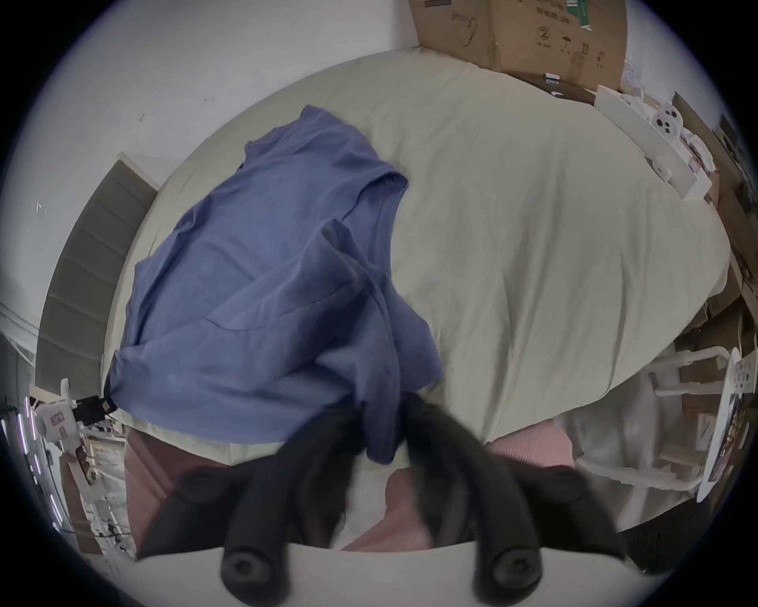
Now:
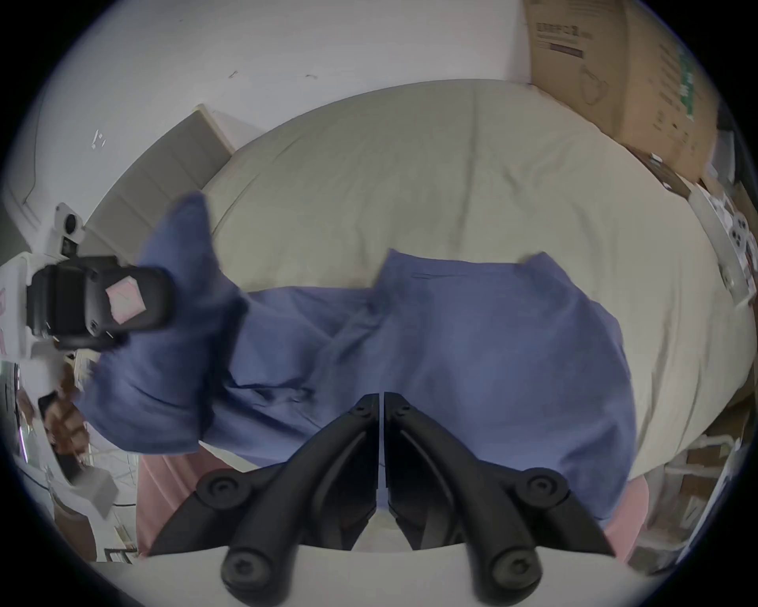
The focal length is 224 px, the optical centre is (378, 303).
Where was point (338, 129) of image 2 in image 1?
[228, 145]
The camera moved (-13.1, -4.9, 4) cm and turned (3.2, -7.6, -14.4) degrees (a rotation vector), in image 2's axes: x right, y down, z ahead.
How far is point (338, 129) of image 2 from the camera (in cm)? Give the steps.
Match in image 1: (228, 145)
Lens distortion: too large to triangulate
Depth by eye ≈ 45.3 cm
